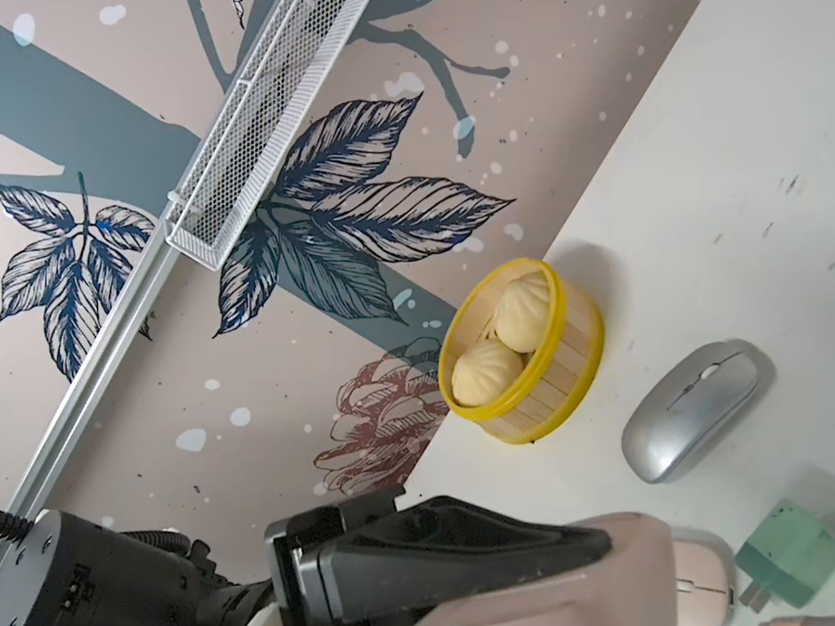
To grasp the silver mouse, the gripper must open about 0.052 m.
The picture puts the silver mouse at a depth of 0.424 m.
